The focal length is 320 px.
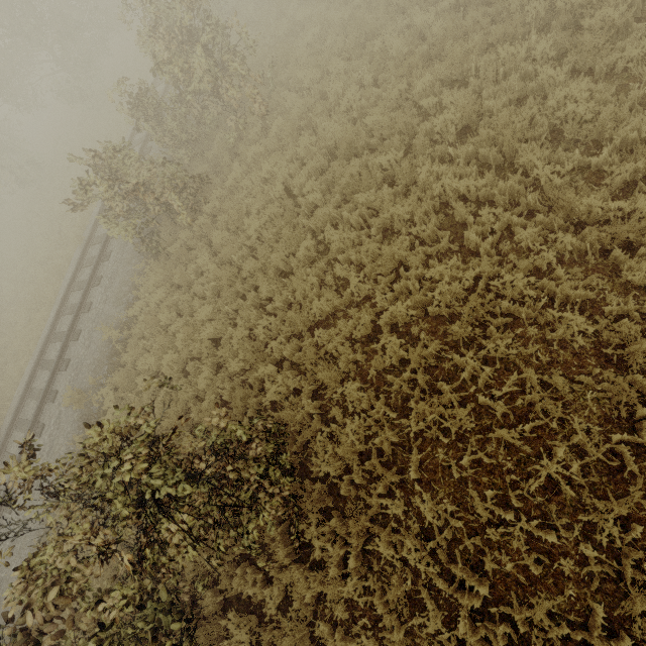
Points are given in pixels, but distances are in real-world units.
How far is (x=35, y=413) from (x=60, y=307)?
411 centimetres

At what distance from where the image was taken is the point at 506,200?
588 centimetres

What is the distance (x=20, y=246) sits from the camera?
18.5 meters

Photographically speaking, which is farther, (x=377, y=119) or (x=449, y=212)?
(x=377, y=119)

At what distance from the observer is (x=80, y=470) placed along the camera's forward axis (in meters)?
3.09

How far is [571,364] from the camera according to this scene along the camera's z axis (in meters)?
4.71

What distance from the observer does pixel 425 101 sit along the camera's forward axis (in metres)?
7.38

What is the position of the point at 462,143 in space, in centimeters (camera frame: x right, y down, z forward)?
(302, -387, 698)

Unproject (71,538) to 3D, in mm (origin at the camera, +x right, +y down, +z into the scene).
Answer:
(-2004, 1715, 2570)

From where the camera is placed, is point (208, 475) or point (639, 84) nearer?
point (208, 475)

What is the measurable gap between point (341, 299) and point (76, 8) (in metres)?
26.0

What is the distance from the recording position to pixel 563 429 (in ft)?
14.8

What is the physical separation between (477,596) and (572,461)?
2.15m

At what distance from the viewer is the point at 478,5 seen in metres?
8.07

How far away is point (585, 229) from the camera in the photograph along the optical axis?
4.91 m

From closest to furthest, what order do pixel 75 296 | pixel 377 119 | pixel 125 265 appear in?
pixel 377 119 → pixel 125 265 → pixel 75 296

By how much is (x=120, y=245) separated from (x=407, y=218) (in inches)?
422

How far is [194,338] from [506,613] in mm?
8031

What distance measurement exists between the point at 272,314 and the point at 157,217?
7362 mm

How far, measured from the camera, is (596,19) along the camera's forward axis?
5887 millimetres

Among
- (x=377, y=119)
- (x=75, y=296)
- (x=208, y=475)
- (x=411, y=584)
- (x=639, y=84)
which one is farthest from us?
(x=75, y=296)

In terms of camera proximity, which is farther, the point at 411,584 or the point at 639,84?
the point at 639,84

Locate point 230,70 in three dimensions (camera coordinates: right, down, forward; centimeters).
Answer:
(-276, -757, 966)
